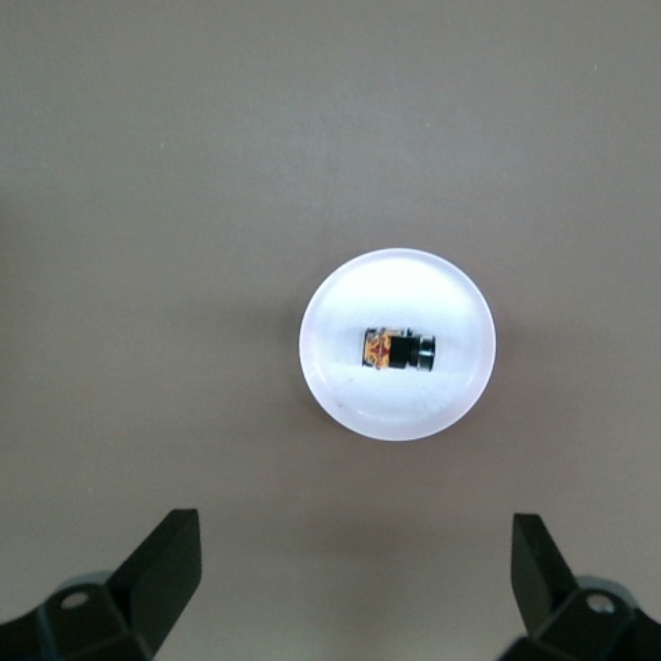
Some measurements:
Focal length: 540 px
- What's the remaining forward stroke to the white plate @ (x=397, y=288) (metres)?
- 0.346 metres
- How far apart sideways are the gripper tips and the white plate, and in what direction (metres)?
- Right by 0.015 metres
